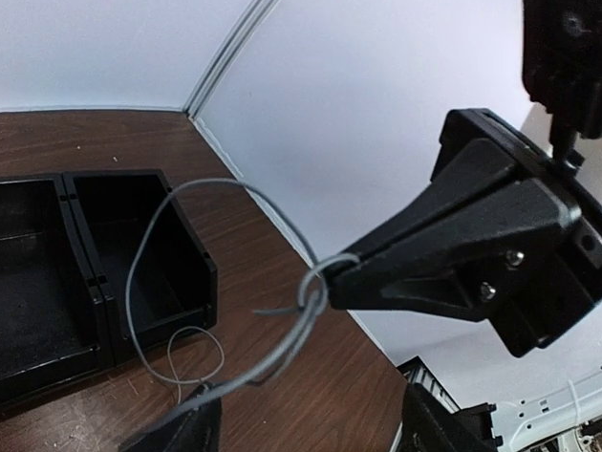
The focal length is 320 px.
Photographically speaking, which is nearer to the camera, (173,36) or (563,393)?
(563,393)

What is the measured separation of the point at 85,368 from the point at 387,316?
1.636 ft

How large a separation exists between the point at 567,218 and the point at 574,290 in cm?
3.3

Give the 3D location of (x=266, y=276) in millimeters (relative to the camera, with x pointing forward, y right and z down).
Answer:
(461, -51, 73)

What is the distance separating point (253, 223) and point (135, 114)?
0.30 meters

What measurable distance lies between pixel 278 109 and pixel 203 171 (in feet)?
0.60

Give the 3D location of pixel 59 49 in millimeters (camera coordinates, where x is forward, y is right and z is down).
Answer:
(337, -360, -265)

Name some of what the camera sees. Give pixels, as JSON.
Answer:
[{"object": "grey cable", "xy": [310, 299]}]

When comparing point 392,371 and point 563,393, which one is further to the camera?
point 392,371

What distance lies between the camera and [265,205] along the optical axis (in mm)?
596

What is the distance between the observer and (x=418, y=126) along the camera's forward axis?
467 millimetres

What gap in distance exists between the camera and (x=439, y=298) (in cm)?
10.9

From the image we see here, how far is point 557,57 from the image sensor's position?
6.3cm

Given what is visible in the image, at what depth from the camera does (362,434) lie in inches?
14.21

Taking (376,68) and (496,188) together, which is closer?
(496,188)

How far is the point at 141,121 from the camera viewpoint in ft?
1.68

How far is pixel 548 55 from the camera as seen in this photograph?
0.07 m

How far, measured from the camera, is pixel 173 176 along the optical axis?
476 millimetres
